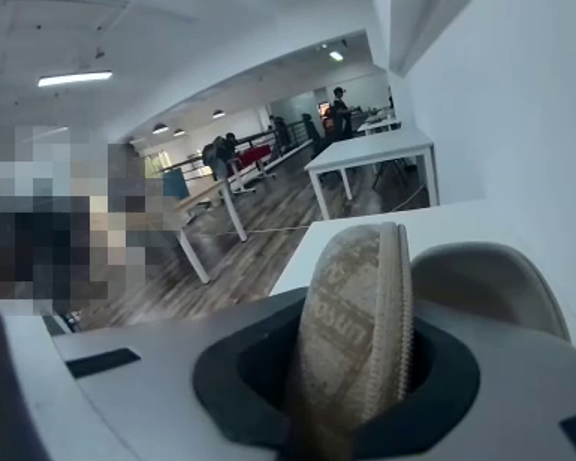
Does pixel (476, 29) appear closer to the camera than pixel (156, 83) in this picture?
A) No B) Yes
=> B) Yes
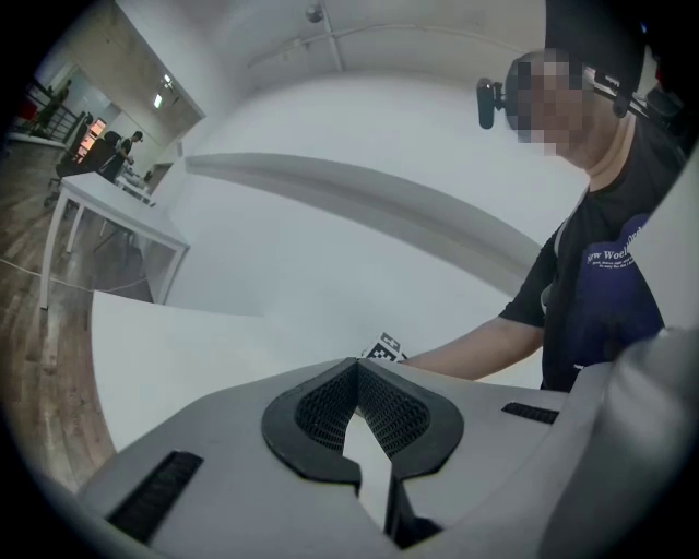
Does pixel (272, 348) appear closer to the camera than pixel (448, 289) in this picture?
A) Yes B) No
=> A) Yes
